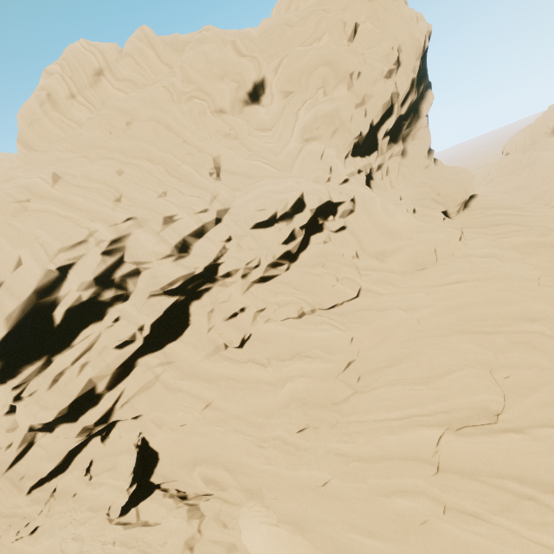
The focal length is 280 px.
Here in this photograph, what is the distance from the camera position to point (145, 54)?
23.9m

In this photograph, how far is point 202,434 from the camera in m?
15.4

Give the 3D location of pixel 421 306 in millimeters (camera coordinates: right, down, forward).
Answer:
(8374, 1735, 16094)

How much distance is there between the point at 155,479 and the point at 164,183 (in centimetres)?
1771

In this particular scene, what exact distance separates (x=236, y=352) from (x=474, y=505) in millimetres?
13244

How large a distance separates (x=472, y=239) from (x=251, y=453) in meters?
19.2

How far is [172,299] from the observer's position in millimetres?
16078

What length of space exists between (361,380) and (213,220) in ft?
42.0

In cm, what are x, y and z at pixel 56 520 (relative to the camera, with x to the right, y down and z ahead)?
(-1194, 1320, 1501)

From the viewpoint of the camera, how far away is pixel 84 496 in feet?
50.9

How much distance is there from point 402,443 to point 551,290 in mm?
11651

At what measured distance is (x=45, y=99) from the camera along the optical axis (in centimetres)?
2109

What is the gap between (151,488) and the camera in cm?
1580

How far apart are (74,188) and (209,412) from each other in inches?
589

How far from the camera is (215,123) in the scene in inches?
832

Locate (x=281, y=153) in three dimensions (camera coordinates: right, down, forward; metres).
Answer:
(0.35, -9.17, 20.59)

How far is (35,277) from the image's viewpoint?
44.1 feet

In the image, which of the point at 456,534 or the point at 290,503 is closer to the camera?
the point at 456,534

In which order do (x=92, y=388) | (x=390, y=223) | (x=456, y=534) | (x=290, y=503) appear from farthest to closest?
(x=390, y=223), (x=92, y=388), (x=290, y=503), (x=456, y=534)

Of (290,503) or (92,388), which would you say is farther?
(92,388)

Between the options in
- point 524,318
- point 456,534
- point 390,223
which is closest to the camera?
point 456,534

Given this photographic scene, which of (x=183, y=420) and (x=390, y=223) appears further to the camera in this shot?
(x=390, y=223)

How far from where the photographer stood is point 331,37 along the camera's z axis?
19562 millimetres
